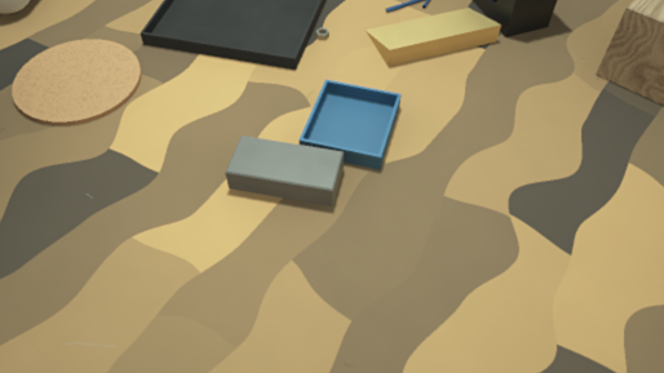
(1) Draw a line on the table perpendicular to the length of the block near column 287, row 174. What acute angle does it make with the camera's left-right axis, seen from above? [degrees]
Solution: approximately 78 degrees
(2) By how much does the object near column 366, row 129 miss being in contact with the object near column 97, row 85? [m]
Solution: approximately 0.141 metres
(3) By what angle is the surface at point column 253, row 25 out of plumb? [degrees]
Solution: approximately 90 degrees
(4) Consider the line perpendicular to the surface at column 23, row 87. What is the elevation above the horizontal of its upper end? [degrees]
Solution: approximately 90 degrees
